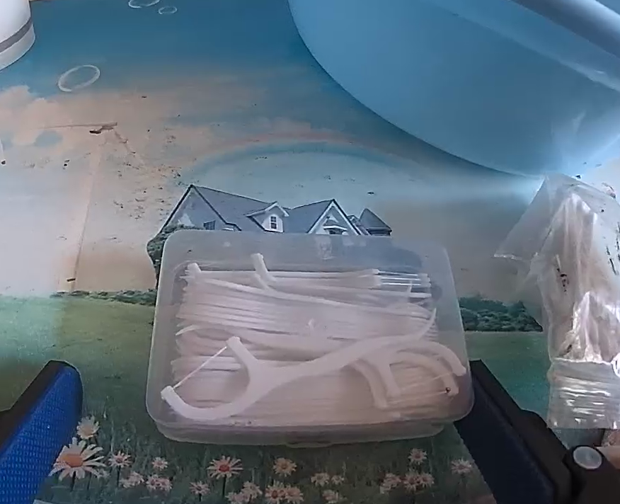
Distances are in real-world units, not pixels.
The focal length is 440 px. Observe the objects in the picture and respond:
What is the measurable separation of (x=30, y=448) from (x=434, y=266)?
0.116 m

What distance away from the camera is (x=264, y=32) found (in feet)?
0.677

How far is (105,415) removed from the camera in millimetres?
105

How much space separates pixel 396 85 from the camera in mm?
143

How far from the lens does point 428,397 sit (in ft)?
0.327

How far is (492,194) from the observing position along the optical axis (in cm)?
16.7

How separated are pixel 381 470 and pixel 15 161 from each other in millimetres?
173

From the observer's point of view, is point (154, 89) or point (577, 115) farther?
point (154, 89)

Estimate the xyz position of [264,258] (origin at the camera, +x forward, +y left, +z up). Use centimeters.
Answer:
(11.8, 1.2, -0.2)

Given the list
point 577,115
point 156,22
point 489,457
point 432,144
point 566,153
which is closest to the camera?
point 489,457

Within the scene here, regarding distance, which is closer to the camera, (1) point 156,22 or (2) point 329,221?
(2) point 329,221

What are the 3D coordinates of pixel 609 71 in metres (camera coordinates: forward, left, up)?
(0.092, -0.084, 0.048)

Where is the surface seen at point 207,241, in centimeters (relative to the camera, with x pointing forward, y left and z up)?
(12.0, 2.9, 0.3)

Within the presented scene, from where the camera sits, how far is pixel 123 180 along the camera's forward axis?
146mm

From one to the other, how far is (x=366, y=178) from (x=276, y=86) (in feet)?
0.204

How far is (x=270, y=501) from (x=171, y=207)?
99mm

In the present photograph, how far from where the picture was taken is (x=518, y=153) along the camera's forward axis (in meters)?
0.144

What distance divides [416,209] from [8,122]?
179 millimetres

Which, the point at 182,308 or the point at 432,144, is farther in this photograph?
the point at 432,144

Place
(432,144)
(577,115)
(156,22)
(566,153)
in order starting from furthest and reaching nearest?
(156,22), (432,144), (566,153), (577,115)

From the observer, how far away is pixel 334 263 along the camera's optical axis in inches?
4.73

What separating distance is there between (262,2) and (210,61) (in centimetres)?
7.1

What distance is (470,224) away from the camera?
157 millimetres
